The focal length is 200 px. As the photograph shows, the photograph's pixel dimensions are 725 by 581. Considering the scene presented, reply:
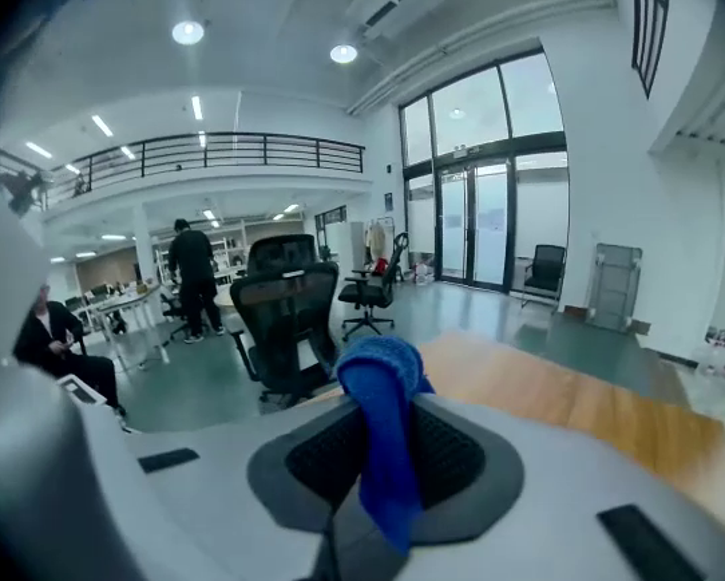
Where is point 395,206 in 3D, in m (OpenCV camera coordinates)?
(0.786, -2.082, 4.743)

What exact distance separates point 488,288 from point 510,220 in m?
1.369

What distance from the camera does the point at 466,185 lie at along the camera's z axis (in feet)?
11.357

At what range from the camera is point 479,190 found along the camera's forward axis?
10.747 ft

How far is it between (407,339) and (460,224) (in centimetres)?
292.5

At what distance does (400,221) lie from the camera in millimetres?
4874

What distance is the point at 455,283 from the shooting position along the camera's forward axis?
4.146 metres

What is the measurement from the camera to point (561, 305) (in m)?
2.209

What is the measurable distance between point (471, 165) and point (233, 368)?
195.35 inches

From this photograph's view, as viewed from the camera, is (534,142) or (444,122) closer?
(534,142)

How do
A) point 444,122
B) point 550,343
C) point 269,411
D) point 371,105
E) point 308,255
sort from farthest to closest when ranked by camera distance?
point 371,105
point 444,122
point 550,343
point 269,411
point 308,255

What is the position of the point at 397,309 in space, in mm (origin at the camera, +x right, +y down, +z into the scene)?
(541, 298, 3040)

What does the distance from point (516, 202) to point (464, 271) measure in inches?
66.58

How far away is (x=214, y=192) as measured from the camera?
137.70 inches

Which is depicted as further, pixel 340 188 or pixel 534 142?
pixel 340 188

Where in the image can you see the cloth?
(385, 419)

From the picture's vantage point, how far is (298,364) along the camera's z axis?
3.264 feet

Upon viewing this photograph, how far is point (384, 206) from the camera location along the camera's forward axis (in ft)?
16.417
